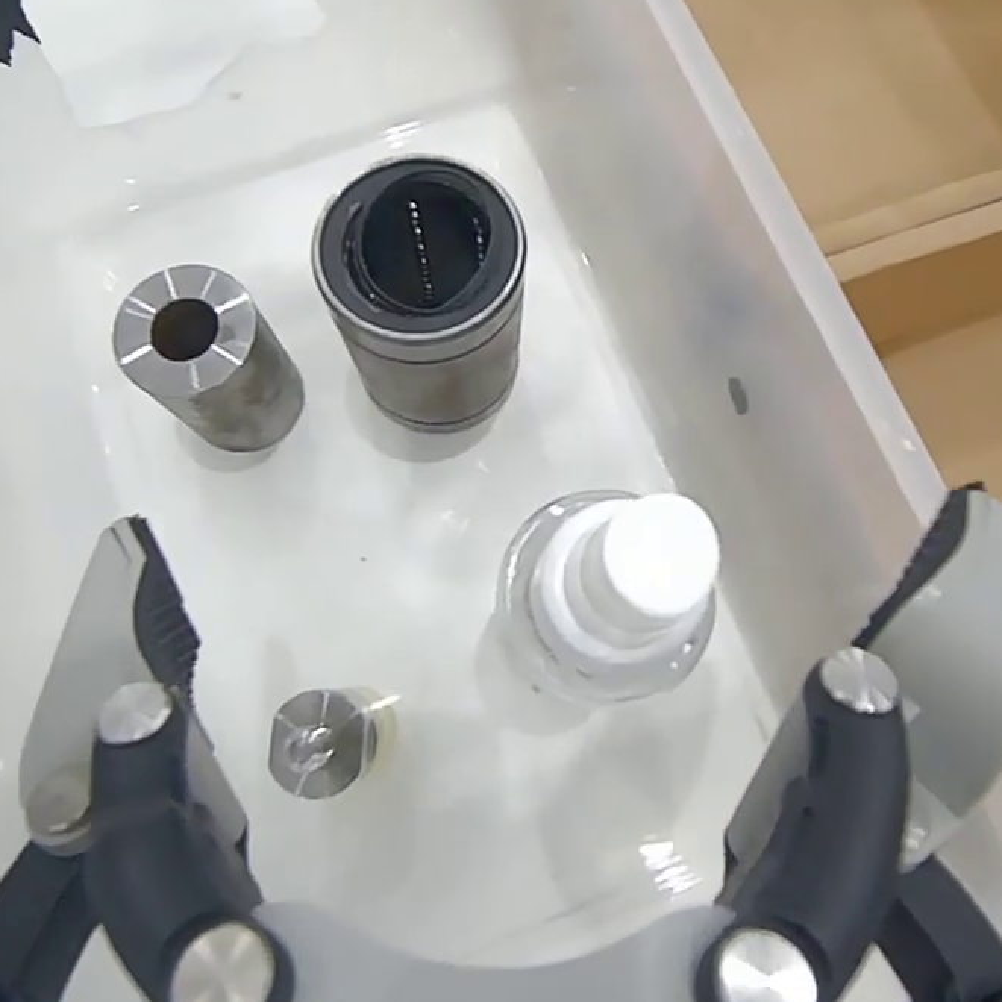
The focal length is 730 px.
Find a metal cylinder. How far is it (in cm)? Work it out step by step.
Position in the image: (420, 249)
Edge pixels: (319, 287), (522, 300)
Size in the image = sqrt((522 - 319)^2 + (300 - 287)^2) = 203 px
Real size ≈ 4.9 cm
Distance from the camera = focal length * real size / size in the image = 730 * 4.9 / 203 = 17.6 cm
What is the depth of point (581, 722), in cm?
21.8
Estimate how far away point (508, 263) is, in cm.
17.2
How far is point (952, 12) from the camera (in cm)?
27.7
